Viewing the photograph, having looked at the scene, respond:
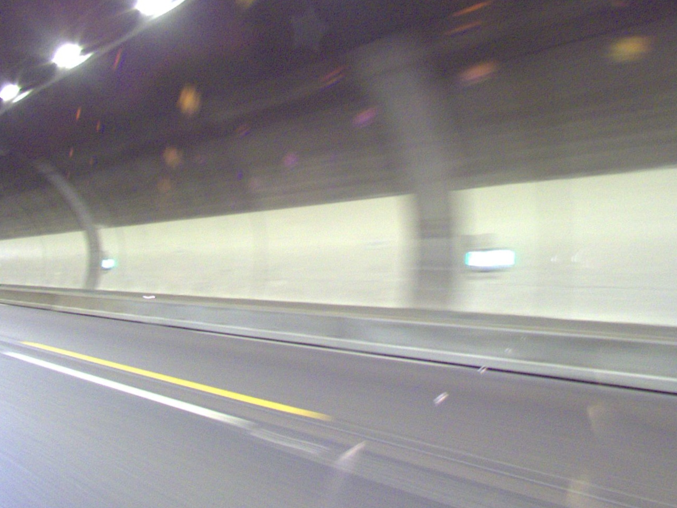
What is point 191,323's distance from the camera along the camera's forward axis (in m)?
11.2

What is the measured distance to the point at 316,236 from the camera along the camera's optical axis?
16.3m

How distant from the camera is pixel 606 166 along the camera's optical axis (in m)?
10.8

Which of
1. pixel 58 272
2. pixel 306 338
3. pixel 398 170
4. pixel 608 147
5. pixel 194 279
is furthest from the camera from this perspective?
pixel 58 272

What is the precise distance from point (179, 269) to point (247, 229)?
4645 mm

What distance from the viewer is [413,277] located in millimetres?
13975

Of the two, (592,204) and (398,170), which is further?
(398,170)

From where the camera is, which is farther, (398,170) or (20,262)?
(20,262)

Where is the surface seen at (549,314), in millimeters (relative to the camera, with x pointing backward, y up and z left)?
(-11520, -1287, -4573)

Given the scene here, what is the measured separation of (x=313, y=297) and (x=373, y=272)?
2298 mm

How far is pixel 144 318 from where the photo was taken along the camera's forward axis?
12545 mm

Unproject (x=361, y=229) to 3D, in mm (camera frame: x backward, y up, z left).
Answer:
(-15103, 675, -656)

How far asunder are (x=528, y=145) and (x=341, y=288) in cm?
652

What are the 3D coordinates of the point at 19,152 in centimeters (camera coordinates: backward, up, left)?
(-2396, 459, 1479)

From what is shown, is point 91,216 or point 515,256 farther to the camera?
point 91,216

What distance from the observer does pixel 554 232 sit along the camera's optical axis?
38.4ft

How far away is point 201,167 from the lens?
18207mm

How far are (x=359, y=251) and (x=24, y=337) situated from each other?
8648 mm

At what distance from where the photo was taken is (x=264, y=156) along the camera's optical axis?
16.2m

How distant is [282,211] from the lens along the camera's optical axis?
17.0m

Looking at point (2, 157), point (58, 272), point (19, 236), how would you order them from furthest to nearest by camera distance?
point (19, 236)
point (58, 272)
point (2, 157)

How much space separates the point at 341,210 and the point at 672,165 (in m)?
8.24

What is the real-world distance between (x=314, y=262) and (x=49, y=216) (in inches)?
759
